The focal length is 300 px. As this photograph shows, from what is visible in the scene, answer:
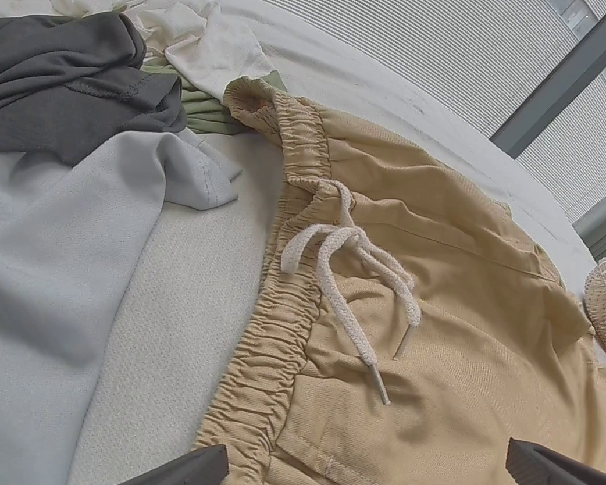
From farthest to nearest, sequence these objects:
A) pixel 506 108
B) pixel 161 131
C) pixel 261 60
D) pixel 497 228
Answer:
pixel 506 108 → pixel 261 60 → pixel 497 228 → pixel 161 131

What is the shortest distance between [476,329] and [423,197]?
0.351 feet

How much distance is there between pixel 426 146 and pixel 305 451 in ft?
1.512

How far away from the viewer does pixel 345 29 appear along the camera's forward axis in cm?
101.0

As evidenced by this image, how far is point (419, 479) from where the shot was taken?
104mm

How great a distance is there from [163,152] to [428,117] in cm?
65.2

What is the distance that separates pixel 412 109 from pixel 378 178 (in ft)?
1.565

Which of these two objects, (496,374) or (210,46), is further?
(210,46)

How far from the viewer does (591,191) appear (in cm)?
118.7

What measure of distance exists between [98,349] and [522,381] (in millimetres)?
282

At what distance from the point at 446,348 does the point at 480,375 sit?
3.6cm

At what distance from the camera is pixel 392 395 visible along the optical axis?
12.8 centimetres

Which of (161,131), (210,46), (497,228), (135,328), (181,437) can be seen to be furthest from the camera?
(210,46)

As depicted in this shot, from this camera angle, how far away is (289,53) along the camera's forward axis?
43.5 cm

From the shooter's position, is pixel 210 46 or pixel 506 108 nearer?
pixel 210 46

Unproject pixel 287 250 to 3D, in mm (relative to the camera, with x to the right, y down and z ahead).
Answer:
(-8, 4, 161)

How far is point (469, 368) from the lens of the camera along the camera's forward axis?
0.568 feet

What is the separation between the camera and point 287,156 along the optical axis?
0.187 m

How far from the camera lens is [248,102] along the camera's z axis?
9.38 inches

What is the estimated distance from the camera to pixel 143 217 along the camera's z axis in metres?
0.149

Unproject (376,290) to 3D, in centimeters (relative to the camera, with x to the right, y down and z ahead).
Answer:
(4.2, 2.7, 16.7)

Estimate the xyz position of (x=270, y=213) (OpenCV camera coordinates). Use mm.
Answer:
(-21, -19, 203)

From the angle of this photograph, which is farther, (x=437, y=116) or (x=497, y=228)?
(x=437, y=116)
